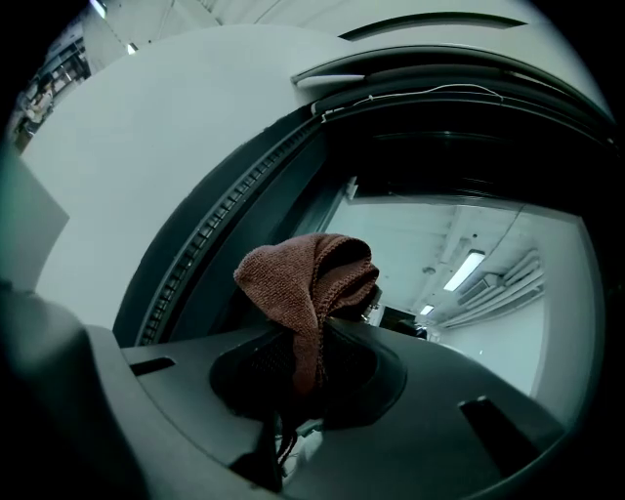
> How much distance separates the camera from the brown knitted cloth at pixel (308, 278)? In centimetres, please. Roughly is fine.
Approximately 9 cm.
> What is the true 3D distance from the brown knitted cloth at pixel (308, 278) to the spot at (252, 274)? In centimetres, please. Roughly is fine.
Approximately 3 cm.
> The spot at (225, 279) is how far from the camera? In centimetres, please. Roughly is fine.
Approximately 18 cm.
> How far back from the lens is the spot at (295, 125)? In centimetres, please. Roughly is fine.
Approximately 26 cm.
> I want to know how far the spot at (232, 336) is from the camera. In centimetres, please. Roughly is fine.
Approximately 6 cm.
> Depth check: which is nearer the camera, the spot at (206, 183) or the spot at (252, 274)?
The spot at (252, 274).
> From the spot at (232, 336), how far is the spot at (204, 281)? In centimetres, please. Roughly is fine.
Approximately 14 cm.
